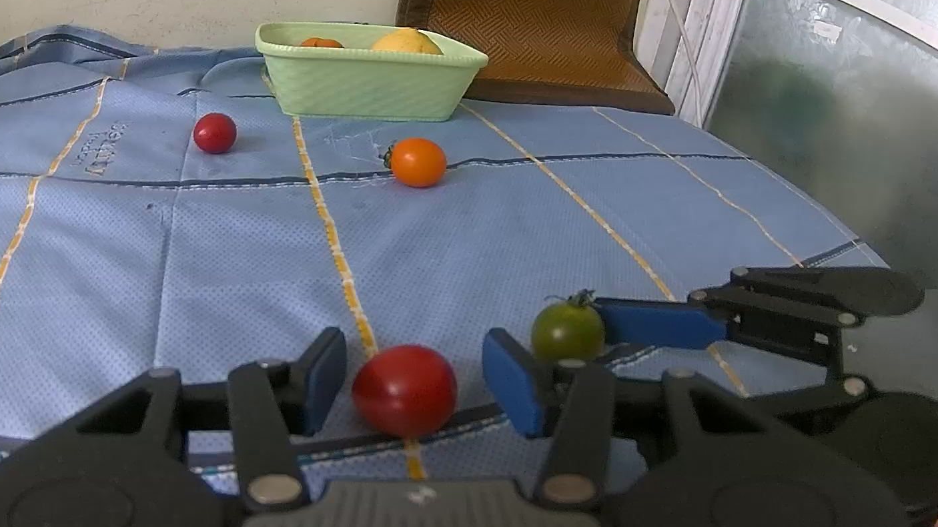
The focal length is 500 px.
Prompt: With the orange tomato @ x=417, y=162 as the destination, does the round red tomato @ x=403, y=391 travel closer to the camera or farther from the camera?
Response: farther

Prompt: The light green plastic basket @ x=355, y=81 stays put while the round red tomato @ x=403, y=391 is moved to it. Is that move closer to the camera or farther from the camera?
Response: farther

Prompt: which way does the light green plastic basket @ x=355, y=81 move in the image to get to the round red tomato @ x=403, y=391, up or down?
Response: down

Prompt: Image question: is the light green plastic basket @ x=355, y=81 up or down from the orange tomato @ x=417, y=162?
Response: up

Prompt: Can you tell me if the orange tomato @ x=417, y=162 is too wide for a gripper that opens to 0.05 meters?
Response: no

